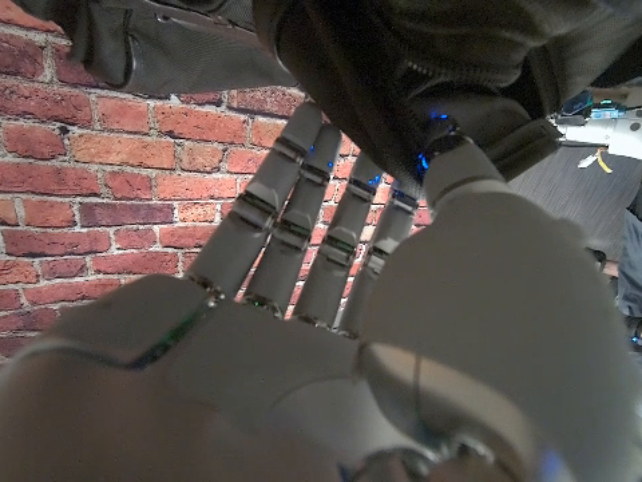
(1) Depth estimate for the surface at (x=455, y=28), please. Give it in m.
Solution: The surface at (x=455, y=28) sits about 0.080 m away.
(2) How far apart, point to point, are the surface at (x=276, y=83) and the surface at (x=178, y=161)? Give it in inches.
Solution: The distance is about 14.5 in.
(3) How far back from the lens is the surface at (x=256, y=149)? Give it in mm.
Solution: Roughly 754 mm.
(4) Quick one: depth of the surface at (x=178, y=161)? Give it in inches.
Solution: Roughly 27.8 in from the viewpoint.
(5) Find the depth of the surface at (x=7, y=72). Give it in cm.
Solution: Maybe 55.6 cm.
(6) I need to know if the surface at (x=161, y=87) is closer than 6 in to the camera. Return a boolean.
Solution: False
